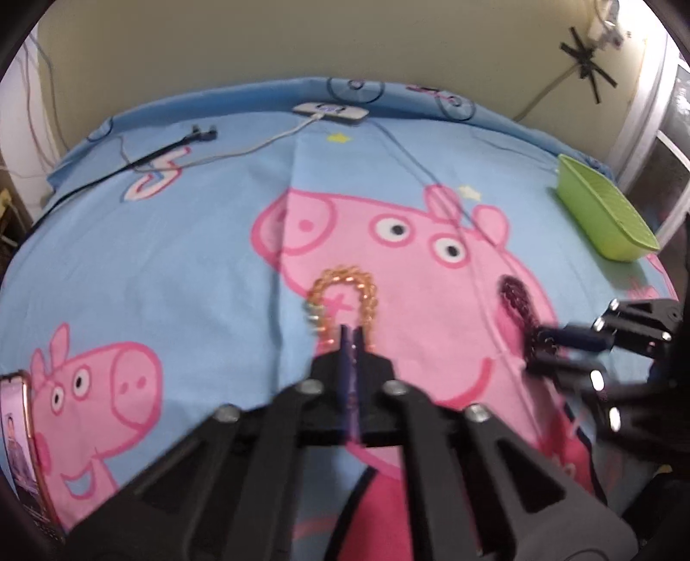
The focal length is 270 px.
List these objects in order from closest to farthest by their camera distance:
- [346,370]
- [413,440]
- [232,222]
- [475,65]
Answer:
1. [413,440]
2. [346,370]
3. [232,222]
4. [475,65]

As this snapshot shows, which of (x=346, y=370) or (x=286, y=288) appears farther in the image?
(x=286, y=288)

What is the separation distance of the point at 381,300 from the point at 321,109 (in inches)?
11.03

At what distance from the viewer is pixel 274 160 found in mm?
230

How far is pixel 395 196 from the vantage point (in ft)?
0.698

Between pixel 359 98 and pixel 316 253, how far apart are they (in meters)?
0.282

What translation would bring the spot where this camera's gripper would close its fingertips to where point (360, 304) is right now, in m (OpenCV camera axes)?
(0.007, -0.018, 0.019)

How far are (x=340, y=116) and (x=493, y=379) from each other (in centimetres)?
32.1

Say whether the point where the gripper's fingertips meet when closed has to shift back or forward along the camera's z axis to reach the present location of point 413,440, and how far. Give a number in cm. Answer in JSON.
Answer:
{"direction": "back", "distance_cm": 7.3}

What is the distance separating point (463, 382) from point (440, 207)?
14.4 cm

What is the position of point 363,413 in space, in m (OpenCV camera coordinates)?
(0.005, 0.043, 0.075)

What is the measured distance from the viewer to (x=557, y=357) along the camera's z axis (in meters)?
0.116

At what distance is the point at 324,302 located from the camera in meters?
0.147

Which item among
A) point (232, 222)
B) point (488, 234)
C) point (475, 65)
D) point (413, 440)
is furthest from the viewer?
point (475, 65)

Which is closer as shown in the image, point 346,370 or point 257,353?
point 346,370

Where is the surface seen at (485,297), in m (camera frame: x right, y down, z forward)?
(0.091, 0.015, 0.160)

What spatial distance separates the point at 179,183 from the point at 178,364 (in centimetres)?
17.5

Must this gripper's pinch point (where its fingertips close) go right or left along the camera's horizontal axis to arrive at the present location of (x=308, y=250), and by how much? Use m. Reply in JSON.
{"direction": "left", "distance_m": 0.025}

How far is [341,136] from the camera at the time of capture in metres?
0.278

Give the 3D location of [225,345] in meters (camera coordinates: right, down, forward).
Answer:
(-0.064, 0.037, 0.124)

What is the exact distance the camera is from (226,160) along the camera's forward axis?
230 millimetres

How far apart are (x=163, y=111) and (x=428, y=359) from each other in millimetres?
459

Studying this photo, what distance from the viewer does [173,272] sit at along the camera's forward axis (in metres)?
0.146

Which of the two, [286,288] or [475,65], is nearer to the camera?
[286,288]

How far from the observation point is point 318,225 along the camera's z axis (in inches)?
7.15

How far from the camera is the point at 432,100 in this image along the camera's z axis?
0.317 metres

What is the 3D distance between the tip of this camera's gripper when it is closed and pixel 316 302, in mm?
30
